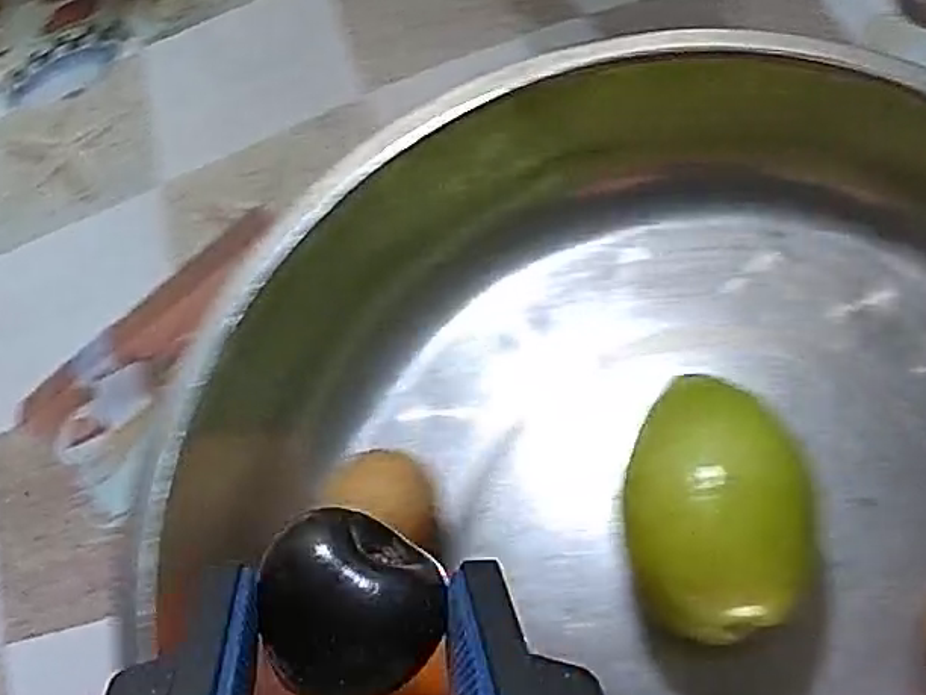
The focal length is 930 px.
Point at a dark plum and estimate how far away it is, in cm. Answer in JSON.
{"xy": [354, 624], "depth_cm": 11.7}
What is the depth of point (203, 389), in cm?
19.9
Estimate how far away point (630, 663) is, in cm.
17.6
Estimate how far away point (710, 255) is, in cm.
20.5
